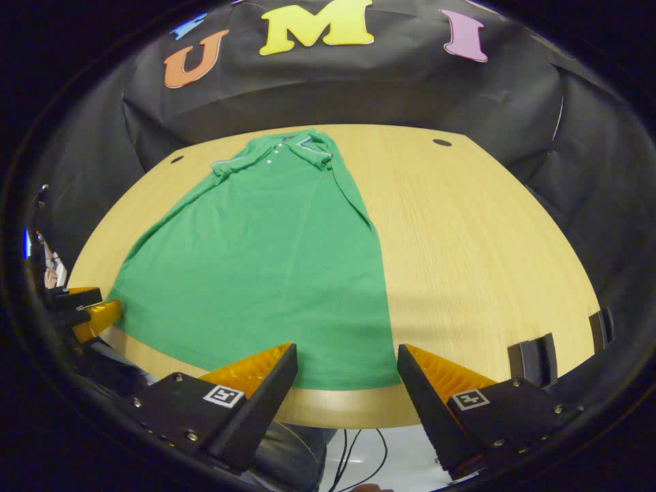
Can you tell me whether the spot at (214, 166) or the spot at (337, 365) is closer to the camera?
the spot at (337, 365)
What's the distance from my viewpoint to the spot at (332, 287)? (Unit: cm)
21.6 centimetres
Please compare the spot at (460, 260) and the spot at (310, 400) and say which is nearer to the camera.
the spot at (310, 400)
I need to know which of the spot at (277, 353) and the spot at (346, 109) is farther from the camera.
the spot at (346, 109)
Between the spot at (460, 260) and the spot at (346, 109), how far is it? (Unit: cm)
63.9 centimetres
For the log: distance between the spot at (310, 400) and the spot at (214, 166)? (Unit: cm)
47.1 centimetres
